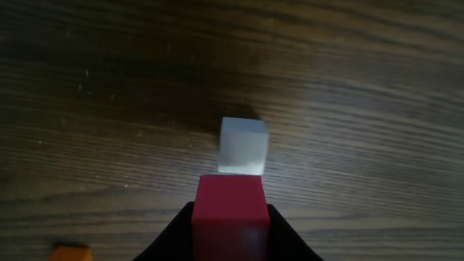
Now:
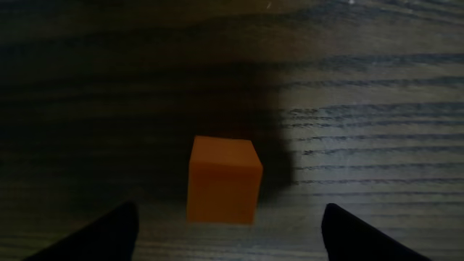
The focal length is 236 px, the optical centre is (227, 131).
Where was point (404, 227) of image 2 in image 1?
out of view
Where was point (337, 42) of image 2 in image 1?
[125, 203]
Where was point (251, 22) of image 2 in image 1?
[75, 195]
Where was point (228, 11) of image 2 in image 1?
[62, 190]
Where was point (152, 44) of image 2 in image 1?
[26, 204]
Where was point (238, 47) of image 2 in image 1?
[72, 205]
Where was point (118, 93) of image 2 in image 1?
[13, 226]
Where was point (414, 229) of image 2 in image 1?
out of view
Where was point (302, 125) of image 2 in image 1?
[118, 240]
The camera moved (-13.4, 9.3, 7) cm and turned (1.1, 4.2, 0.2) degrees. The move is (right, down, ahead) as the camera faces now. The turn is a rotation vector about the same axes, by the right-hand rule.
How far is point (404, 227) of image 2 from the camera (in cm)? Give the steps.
Match in image 1: out of view, so can't triangulate
Depth by eye ≈ 12.8 cm
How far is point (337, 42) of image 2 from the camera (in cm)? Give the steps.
Match in image 1: (125, 203)
Lens distortion: small
Without the rotation = (125, 203) rotated by (-1.1, -4.2, -0.2) degrees = (103, 211)
Shift in x = 103 - 337 = -234 px
Pixels from centre = 103 - 227 = -124 px
Depth = (focal length × move right - pixels from centre × move ahead) / shift = (236 × (-13.4) - (-124) × 7) / (-234) = (-3162.4 - (-868)) / (-234) = -2294.4 / (-234) = 9.8 cm
